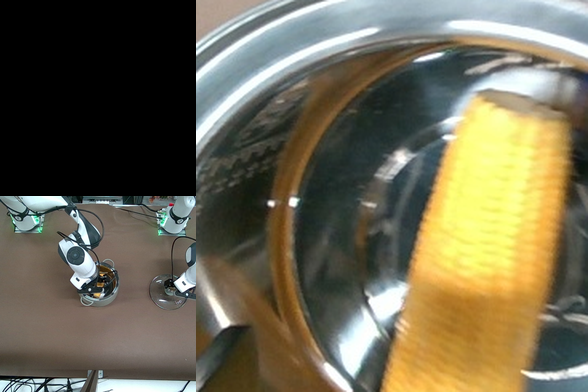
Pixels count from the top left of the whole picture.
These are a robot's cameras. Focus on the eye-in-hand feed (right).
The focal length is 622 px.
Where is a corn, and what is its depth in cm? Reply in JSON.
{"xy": [483, 261], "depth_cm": 17.9}
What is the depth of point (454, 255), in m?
0.180
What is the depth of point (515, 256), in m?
0.180
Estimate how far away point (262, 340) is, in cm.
22.6
